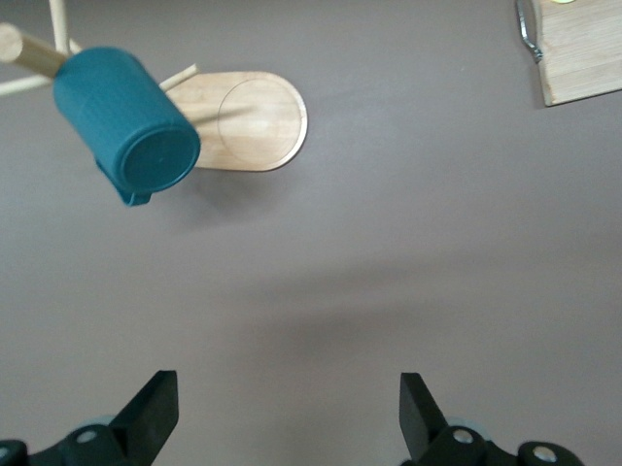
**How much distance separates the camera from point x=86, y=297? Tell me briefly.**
Roughly 22.9 inches.

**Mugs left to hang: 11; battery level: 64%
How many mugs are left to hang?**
There are 11 mugs left to hang.

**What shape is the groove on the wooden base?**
Round, like a circle

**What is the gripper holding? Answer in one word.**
Nothing

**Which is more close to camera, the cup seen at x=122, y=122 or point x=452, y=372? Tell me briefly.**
The cup seen at x=122, y=122, I think.

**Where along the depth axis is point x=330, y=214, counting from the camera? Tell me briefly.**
Maybe 21.5 inches.

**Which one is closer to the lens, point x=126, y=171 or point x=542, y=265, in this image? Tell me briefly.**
Going with point x=126, y=171.

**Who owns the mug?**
Can't tell from the photo

